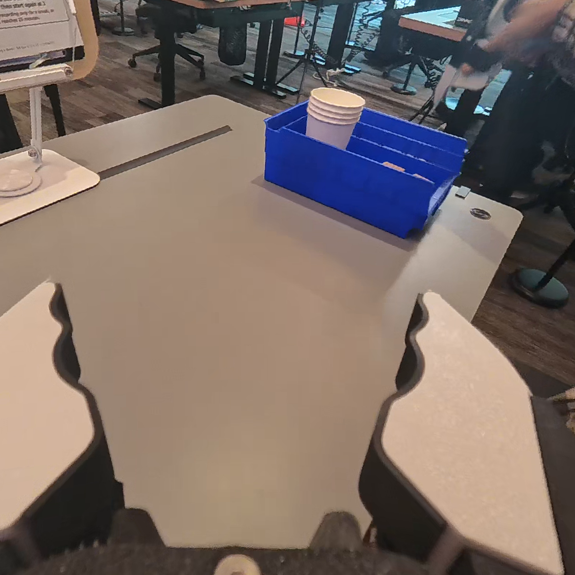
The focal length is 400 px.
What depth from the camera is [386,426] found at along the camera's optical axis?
3.01 inches

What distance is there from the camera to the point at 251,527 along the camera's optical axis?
0.969 ft

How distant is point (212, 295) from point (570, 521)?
0.437 metres

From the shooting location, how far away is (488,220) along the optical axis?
753mm

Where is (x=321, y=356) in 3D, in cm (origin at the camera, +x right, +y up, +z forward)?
(3.2, -7.8, 44.0)

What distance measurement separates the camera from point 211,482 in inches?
12.32

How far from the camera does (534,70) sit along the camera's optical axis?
5.585 ft

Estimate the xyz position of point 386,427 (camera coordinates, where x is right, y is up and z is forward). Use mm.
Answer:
(18, -27, 76)

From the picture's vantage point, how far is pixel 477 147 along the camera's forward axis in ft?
8.296

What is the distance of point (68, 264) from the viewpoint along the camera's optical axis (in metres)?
0.468

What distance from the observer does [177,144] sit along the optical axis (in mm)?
778

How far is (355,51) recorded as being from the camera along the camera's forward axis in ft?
14.683

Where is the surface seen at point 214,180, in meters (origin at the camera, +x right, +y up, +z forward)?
(-0.135, 0.183, 0.692)
